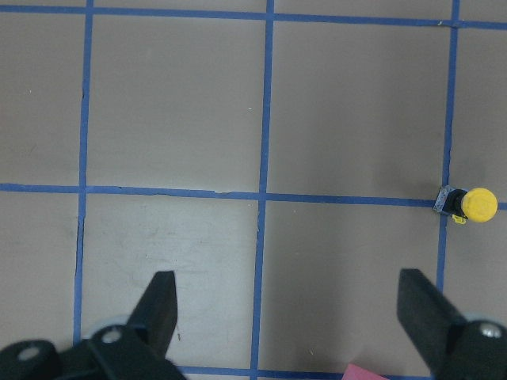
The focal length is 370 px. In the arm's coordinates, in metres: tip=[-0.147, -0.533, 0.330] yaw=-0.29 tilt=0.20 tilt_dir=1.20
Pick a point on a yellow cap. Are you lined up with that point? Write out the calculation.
Yellow cap: pixel (479, 203)
Where the gripper would land: (271, 217)
Offset right in the image ≈ 0.227 m
Offset up in the image ≈ 0.018 m
Image right, in the arm's axes = (cos(yaw), sin(yaw)) = (cos(-0.29), sin(-0.29)) = (0.958, -0.286)
Image up, in the arm's axes = (-sin(yaw), cos(yaw)) = (0.286, 0.958)
Move = offset right * image right + offset up * image up = 0.227 * (0.958, -0.286) + 0.018 * (0.286, 0.958) = (0.223, -0.048) m
Target = tip + move = (-0.147, -0.533) + (0.223, -0.048) = (0.076, -0.581) m
Length of the move = sqrt(0.223^2 + (-0.048)^2) = 0.228 m
Lined up (within 0.02 m)? 0.228 >= 0.02, so no
